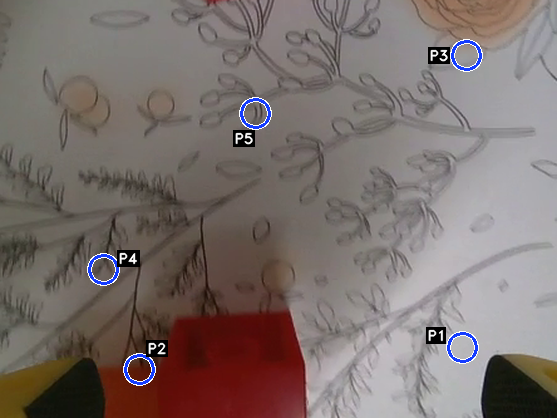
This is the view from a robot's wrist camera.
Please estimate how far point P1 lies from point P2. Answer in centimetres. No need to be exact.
9 cm
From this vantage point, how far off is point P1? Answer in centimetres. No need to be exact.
14 cm
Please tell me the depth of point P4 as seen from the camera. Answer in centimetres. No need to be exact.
13 cm
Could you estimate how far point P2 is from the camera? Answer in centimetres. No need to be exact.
13 cm
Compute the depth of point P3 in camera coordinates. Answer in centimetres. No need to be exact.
13 cm
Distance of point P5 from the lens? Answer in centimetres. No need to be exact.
13 cm
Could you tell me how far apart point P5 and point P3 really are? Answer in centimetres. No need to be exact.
6 cm
